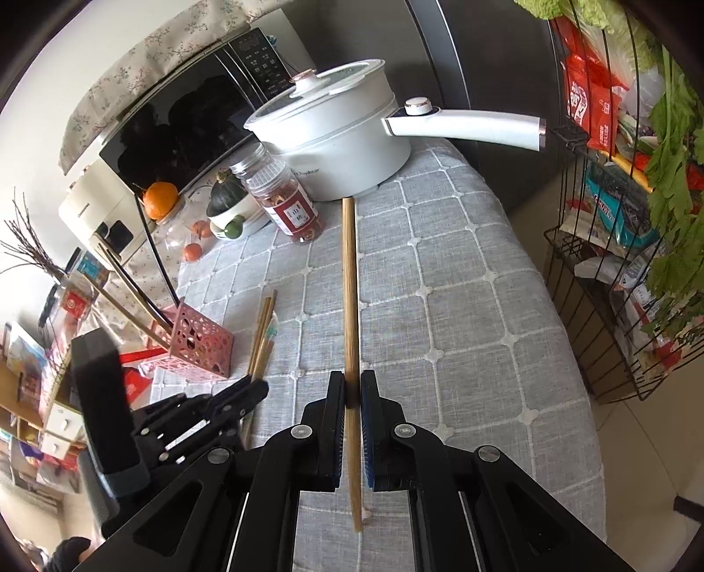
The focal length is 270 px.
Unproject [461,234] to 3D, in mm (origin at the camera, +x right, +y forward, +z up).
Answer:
(121, 279, 85)

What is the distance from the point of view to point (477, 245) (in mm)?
265

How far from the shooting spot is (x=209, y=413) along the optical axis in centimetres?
16.6

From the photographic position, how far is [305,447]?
0.070m

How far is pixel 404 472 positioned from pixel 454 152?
44.9 cm

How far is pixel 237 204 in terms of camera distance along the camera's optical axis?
38.7 cm

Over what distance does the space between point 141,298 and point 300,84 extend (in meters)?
0.367

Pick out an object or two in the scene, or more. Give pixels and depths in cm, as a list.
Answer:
- single long wooden chopstick (350, 282): 14.4 cm

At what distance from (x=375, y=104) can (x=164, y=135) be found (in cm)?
45.5

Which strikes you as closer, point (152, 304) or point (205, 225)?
point (152, 304)

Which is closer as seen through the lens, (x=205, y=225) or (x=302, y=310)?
(x=302, y=310)

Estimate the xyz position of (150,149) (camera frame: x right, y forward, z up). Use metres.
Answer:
(-0.436, 0.379, 0.344)

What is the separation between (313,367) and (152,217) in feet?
1.456

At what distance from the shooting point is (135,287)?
26.3 cm

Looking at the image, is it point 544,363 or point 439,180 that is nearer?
point 544,363

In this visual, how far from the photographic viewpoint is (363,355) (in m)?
0.260

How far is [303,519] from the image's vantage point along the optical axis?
0.191 metres

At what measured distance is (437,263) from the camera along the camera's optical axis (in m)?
0.277
